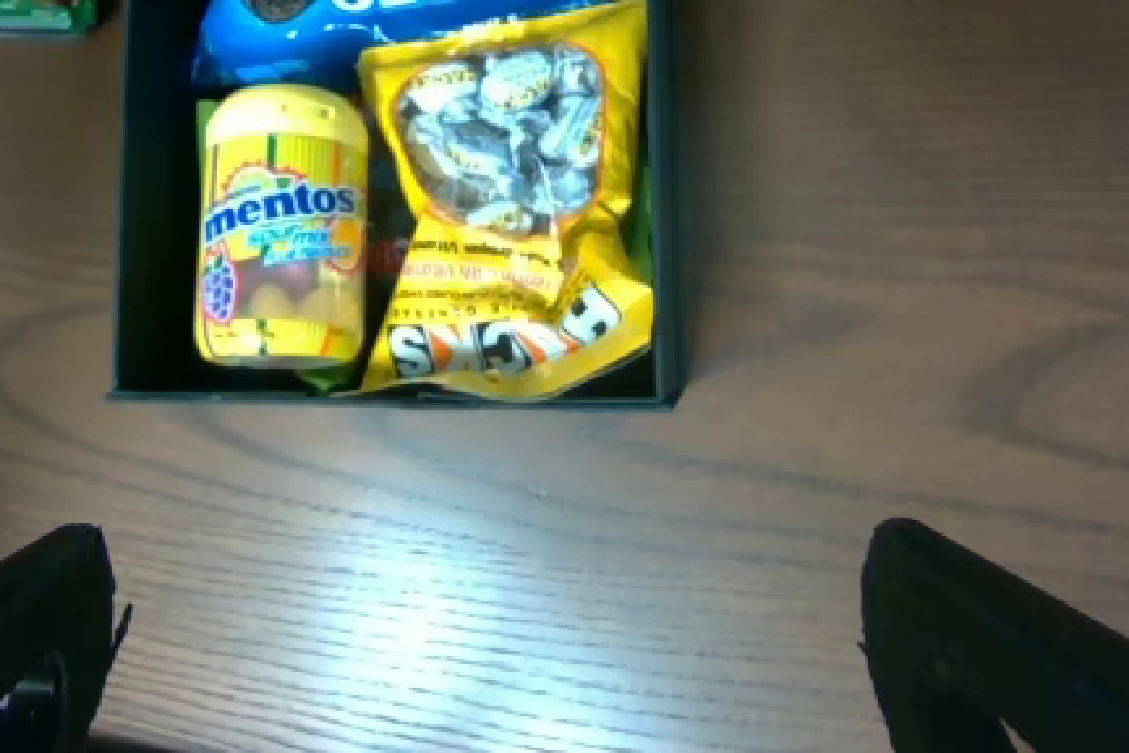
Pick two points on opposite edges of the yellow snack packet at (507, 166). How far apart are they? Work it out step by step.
True size ≈ 13.4 cm
Edges: (507, 24), (507, 398)
Size in pixels = 398 − 24 = 374 px
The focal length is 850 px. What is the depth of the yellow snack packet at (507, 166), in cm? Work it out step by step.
Distance = focal length × true size / size in pixels = 850 × 13.4 / 374 = 30.5 cm
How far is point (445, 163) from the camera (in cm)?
29.8
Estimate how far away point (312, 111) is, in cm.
28.7
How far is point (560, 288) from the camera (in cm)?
28.2
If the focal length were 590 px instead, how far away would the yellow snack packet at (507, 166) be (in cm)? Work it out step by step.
Distance = focal length × true size / size in pixels = 590 × 13.4 / 374 = 21.1 cm
